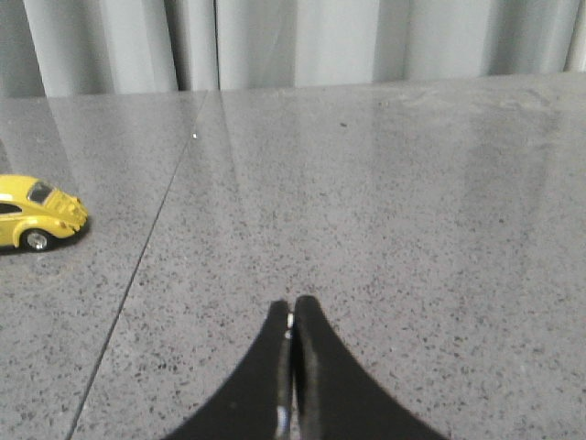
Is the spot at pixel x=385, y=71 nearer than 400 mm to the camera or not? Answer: no
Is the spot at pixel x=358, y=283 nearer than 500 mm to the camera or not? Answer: yes
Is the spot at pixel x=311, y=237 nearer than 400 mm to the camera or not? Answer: yes
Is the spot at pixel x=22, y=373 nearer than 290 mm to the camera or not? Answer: yes
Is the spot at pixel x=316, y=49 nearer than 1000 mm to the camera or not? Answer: yes
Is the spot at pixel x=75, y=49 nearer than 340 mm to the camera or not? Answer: no
